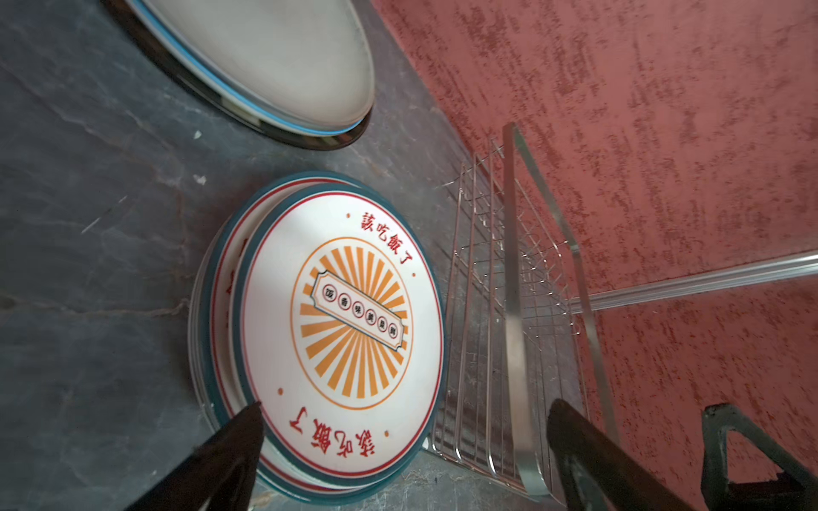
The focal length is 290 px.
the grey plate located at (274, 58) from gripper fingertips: 243mm
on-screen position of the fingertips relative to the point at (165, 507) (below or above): above
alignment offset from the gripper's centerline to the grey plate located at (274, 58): 95mm left; 114mm up
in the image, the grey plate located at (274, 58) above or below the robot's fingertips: above
